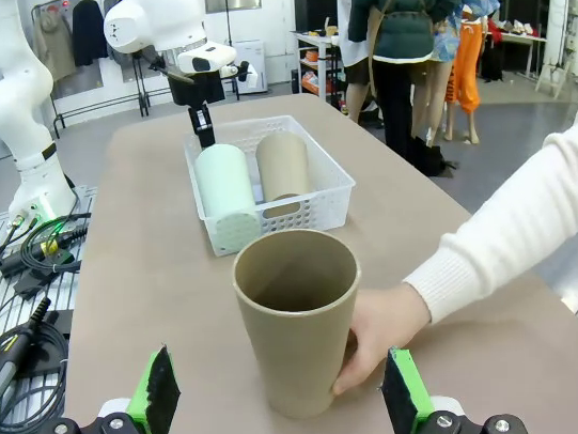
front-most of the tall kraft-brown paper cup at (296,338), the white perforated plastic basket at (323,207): tall kraft-brown paper cup
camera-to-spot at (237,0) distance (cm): 361.8
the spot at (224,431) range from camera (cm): 31.1
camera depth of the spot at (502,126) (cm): 319.1
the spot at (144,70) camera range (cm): 367.5
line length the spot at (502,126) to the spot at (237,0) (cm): 293.2
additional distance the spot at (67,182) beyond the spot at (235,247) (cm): 40.8
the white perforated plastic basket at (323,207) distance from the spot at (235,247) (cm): 13.0
